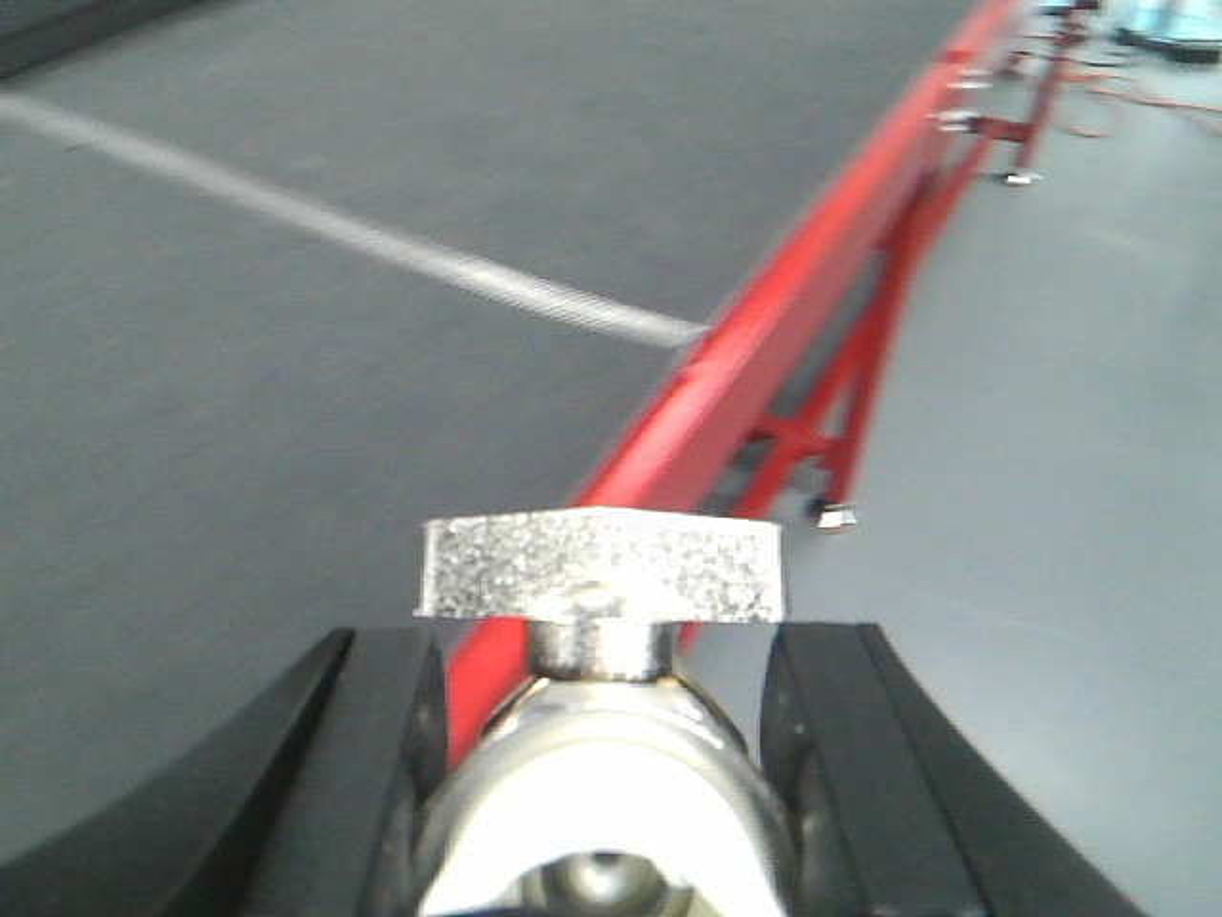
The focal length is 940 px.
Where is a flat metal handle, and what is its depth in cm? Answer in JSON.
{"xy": [602, 566], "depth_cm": 11.4}
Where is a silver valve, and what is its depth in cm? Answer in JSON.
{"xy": [602, 784], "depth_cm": 9.5}
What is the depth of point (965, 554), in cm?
207.7
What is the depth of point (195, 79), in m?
0.982
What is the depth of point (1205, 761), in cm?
169.7
